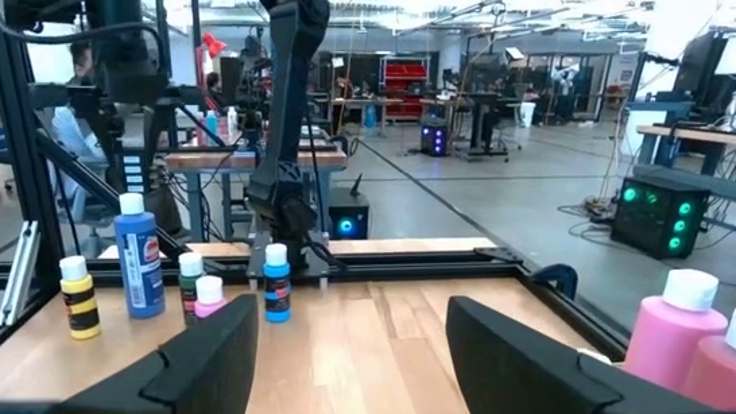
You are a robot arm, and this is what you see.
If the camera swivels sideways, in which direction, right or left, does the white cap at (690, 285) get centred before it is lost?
Right

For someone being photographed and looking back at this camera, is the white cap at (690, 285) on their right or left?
Left

